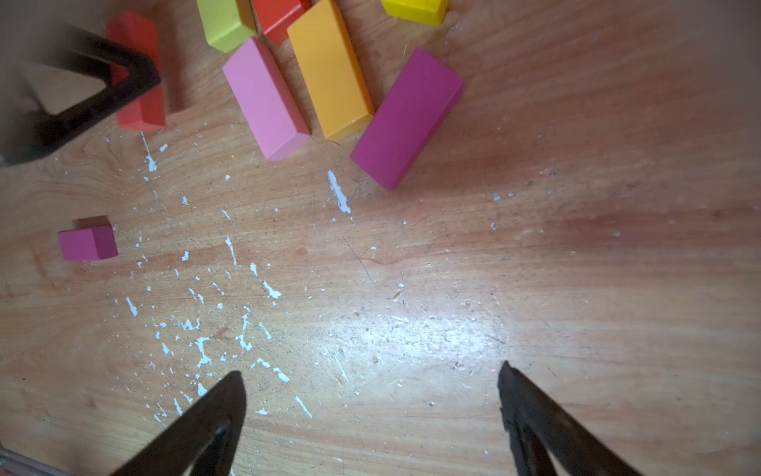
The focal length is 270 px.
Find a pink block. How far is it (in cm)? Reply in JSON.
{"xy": [252, 73], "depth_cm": 16.1}
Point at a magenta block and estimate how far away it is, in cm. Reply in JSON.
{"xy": [91, 243], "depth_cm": 25.0}
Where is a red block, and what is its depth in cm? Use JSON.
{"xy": [130, 28], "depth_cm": 18.0}
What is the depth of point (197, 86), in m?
0.197
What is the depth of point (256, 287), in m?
0.208
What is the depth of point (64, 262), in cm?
30.1
